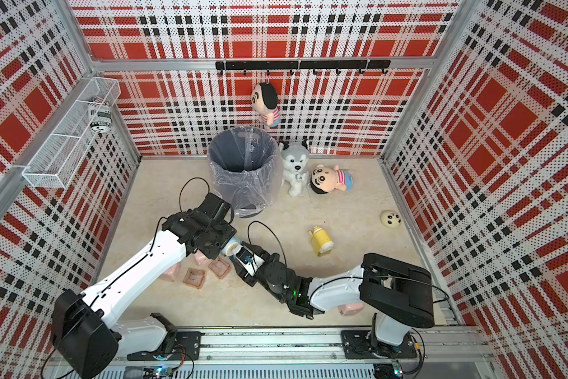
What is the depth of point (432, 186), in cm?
97.3
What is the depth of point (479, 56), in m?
0.77
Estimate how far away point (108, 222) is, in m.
1.06
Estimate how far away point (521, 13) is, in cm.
64.7
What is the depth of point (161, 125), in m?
1.15
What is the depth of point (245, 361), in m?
0.73
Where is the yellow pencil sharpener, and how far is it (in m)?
(322, 242), 0.885 m
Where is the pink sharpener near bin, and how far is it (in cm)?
(203, 260), 86.1 cm
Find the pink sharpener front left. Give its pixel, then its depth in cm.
(171, 274), 82.4 cm
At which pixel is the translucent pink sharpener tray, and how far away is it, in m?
(195, 278), 0.879 m
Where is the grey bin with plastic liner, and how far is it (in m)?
(245, 163), 0.990 m
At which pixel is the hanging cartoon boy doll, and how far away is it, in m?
(265, 98), 0.925 m
